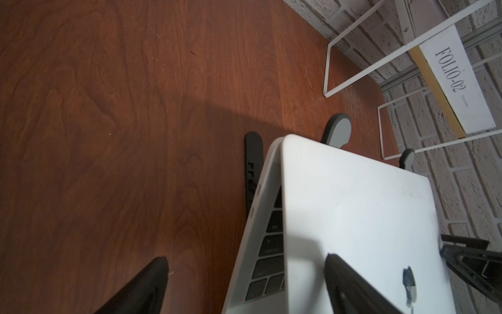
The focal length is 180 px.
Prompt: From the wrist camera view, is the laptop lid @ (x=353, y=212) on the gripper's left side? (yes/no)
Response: no

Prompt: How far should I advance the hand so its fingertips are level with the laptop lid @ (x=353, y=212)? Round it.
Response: Around 0.03 meters forward.

